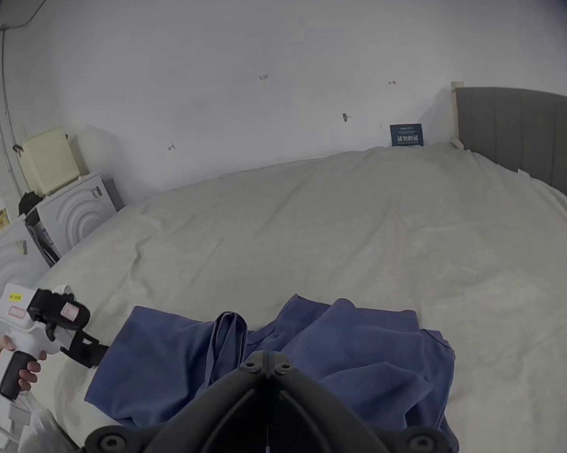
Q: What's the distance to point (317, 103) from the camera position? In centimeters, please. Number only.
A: 99.1
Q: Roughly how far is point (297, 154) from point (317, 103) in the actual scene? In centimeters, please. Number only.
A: 28.0
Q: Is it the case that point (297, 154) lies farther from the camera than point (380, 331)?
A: yep
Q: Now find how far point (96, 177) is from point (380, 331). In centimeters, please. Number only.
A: 172.9
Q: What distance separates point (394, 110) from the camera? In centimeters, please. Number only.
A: 93.8
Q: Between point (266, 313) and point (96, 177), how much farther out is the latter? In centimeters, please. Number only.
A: 88.0
